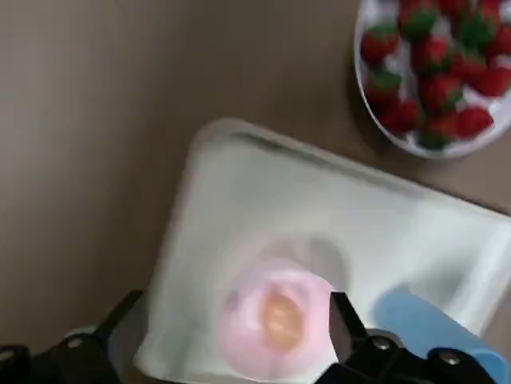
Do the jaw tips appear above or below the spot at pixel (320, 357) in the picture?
above
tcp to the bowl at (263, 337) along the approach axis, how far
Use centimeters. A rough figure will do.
around 14 centimeters
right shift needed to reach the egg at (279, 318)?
yes
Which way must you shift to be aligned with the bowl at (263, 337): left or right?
right
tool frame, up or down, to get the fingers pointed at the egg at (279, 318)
down
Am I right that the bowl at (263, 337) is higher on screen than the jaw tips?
no
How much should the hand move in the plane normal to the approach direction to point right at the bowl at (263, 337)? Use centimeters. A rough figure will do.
1 centimeter to the right, 11 centimeters down
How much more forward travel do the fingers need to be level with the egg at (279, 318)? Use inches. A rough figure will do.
around 6 inches
